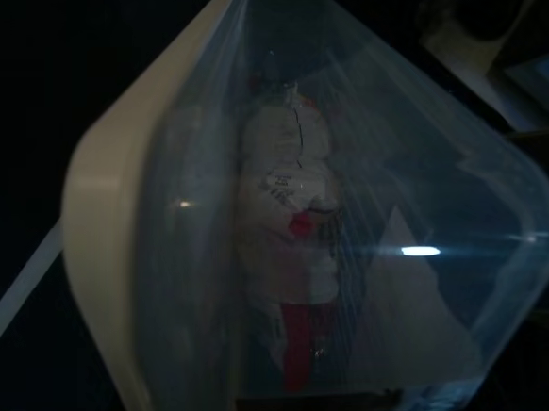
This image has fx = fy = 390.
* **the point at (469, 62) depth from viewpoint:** 63.4cm.
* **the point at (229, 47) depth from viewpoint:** 14.0cm.
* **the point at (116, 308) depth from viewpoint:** 5.4cm.
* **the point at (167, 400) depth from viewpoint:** 7.2cm.
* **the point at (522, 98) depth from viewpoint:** 63.0cm.
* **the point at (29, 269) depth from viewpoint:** 54.1cm.
